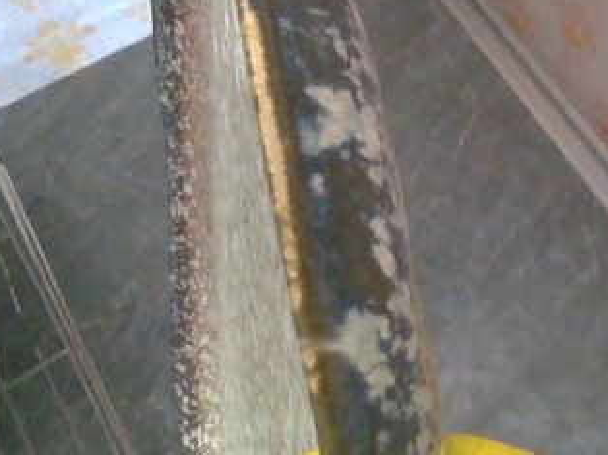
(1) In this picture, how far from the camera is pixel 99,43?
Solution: That's 26.6 in.
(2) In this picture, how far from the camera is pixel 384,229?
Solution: That's 2.4 in.
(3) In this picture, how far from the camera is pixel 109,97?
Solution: That's 26.3 in.
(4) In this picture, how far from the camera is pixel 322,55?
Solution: That's 2.4 in.
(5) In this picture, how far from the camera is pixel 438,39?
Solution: That's 25.0 in.
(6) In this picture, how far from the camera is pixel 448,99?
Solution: That's 24.0 in.
